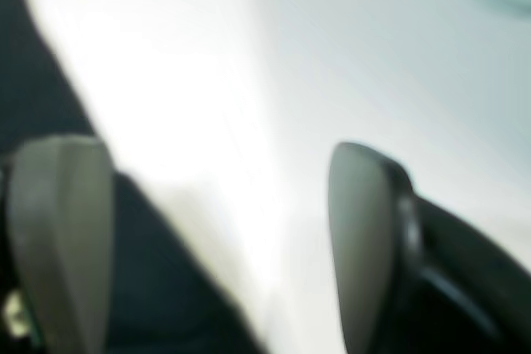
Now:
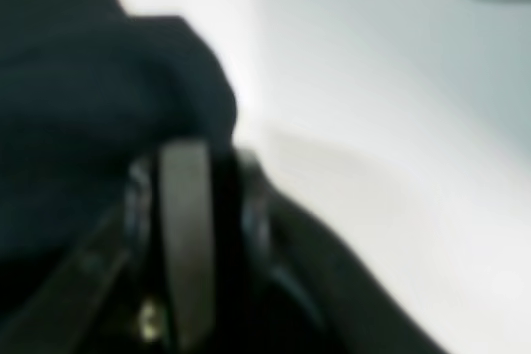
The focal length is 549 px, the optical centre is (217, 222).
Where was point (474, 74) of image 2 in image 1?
[519, 113]
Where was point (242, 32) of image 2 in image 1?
[247, 88]
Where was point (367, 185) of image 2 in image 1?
hidden
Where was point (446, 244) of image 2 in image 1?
hidden
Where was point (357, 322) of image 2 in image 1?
on the gripper
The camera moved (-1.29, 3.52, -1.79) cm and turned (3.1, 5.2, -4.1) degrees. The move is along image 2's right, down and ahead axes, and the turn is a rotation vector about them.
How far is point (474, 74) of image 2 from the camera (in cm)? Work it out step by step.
Same point in image 1: (519, 113)
Lens distortion: small
Corrected for the turn = (519, 113) rotated by (-3.1, -5.2, 4.1) degrees = (460, 167)
Parallax in y = 167 - 74 = 93 px
Pixels from centre = 167 - 222 = -55 px
Depth = (focal length × move down - pixels from centre × move ahead) / parallax = (549 × 3.52 - (-55) × (-1.79)) / 93 = (1932.48 - 98.45) / 93 = 1834.03 / 93 = 19.7 cm
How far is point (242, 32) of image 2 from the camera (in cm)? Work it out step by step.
Same point in image 1: (247, 88)
Lens distortion: small
Corrected for the turn = (247, 88) rotated by (-3.1, -5.2, 4.1) degrees = (205, 120)
Parallax in y = 120 - 32 = 88 px
Pixels from centre = 120 - 222 = -102 px
Depth = (focal length × move down - pixels from centre × move ahead) / parallax = (549 × 3.52 - (-102) × (-1.79)) / 88 = (1932.48 - 182.58) / 88 = 1749.9 / 88 = 19.9 cm
